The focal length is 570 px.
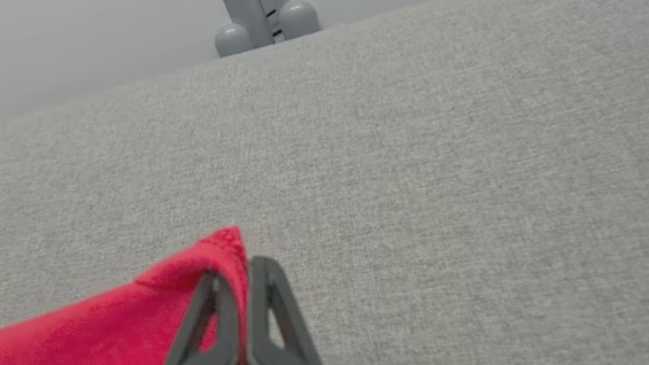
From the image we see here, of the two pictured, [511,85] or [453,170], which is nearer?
[453,170]

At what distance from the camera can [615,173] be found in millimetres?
203

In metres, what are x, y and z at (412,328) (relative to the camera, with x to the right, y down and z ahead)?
(0.026, 0.044, 0.174)

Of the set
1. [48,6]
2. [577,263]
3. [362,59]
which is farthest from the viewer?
[48,6]

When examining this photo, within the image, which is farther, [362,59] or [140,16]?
[140,16]

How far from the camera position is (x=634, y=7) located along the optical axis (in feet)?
0.89

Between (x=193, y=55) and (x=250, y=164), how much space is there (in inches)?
17.06

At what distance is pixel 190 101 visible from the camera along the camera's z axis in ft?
1.00

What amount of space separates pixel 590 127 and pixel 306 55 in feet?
0.50

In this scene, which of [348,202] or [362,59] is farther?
[362,59]

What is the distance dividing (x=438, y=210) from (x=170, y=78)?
204mm

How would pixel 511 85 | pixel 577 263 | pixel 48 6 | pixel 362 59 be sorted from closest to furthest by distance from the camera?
pixel 577 263 < pixel 511 85 < pixel 362 59 < pixel 48 6

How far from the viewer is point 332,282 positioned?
19.1 cm

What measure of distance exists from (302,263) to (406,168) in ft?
0.19

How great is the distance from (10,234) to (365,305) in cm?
17.3

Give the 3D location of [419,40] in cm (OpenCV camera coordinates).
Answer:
(4.5, -6.9, 29.6)

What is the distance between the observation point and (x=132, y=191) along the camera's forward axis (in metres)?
0.25

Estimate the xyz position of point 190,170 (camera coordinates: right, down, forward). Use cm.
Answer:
(-6.1, -0.6, 25.2)

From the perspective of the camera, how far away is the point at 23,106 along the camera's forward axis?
667mm

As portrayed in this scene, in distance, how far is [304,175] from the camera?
233 millimetres

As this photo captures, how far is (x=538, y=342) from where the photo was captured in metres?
0.17

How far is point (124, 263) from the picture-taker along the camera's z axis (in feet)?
0.71

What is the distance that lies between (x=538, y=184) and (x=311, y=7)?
46.5cm
